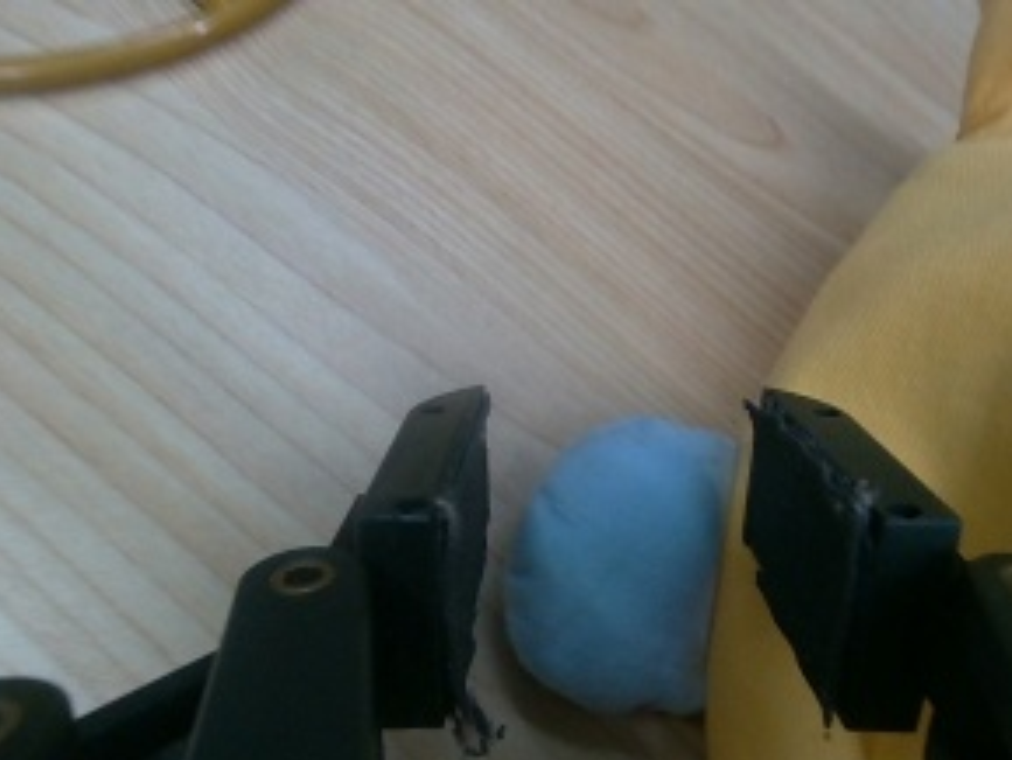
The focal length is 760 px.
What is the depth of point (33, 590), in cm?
10.3
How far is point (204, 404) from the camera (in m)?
0.118
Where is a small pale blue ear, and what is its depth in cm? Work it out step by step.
Pixel: (611, 576)
Opposite edges: (594, 710), (632, 422)
Apparent size = √((632 - 594)² + (710 - 422)²) = 290 px
Actual size ≈ 4.2 cm
Depth = focal length · actual size / apparent size = 760 · 4.2 / 290 = 11.0 cm
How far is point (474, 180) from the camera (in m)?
0.148
